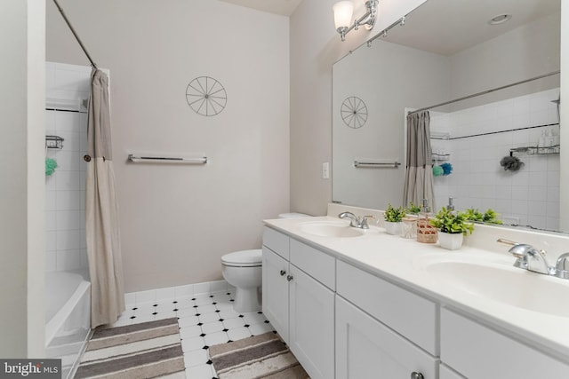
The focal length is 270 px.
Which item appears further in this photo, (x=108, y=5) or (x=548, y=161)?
(x=108, y=5)

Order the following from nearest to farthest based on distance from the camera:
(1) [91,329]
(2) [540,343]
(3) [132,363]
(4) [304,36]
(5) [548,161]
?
(2) [540,343]
(5) [548,161]
(3) [132,363]
(1) [91,329]
(4) [304,36]

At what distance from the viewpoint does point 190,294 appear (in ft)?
8.16

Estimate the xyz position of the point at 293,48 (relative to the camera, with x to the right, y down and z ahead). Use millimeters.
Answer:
(92, -1386, 2686)

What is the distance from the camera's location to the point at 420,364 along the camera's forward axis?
28.7 inches

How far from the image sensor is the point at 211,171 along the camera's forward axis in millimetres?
2531

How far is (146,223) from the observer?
7.69 feet

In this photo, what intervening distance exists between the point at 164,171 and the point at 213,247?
0.81m

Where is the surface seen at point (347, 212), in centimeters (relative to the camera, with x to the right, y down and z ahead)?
(41, 15, 181)

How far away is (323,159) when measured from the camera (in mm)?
2248

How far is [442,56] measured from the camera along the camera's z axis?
1291 mm

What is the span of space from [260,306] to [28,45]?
209 cm

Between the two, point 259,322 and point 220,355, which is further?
point 259,322

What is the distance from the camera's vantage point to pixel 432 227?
4.05 ft

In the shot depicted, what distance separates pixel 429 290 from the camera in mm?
702

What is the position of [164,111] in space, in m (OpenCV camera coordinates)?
(-1.04, -0.68, 2.37)

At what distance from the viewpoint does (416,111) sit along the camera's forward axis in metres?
1.42

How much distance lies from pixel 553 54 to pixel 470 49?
0.30 metres

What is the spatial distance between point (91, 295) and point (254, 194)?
148 cm

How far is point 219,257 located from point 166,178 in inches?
34.2

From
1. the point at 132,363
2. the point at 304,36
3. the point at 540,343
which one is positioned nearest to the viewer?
the point at 540,343

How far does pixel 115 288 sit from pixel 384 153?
6.81 feet

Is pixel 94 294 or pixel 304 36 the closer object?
pixel 94 294
